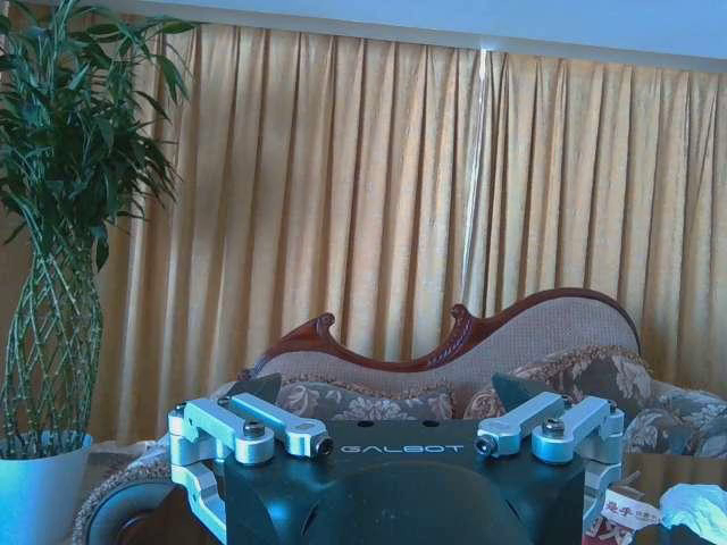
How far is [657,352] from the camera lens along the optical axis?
2.49 meters

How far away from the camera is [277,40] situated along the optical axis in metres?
2.38

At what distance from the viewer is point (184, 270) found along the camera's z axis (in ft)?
7.75

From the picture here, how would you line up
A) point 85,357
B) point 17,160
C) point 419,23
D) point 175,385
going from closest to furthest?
point 17,160, point 85,357, point 419,23, point 175,385

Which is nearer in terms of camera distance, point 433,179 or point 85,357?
point 85,357

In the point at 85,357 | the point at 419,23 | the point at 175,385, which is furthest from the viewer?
the point at 175,385

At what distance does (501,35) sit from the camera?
2.17m

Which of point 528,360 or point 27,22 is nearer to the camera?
point 528,360

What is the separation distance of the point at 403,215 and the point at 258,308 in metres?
0.93

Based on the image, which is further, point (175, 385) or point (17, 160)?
point (175, 385)

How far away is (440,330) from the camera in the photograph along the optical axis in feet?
7.86

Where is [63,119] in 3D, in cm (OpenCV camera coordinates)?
(-106.4, -55.9, 156.1)

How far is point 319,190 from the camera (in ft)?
7.88

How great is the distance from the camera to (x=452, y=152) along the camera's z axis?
242.3 centimetres

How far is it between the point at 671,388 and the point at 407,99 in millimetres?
1835

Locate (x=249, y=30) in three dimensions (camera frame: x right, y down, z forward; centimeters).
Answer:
(-62.0, -132.8, 237.2)

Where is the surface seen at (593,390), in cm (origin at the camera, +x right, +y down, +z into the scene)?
(82.8, 40.5, 161.5)

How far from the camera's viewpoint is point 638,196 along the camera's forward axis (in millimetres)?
2504

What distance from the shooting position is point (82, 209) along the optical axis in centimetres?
165.5

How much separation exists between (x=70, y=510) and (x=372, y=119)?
220.3 cm

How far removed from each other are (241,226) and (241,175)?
272 mm

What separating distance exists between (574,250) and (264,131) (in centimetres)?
182.6

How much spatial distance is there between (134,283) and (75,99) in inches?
40.64
